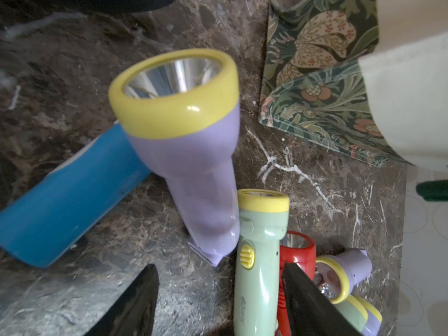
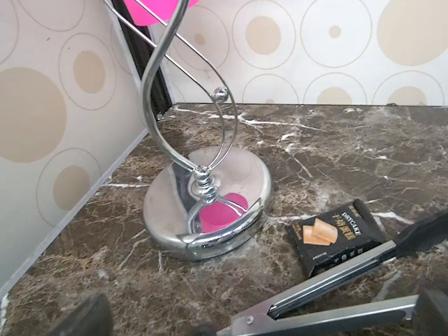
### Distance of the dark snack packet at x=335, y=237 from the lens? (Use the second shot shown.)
The camera sees the dark snack packet at x=335, y=237 at a depth of 27.3 centimetres.

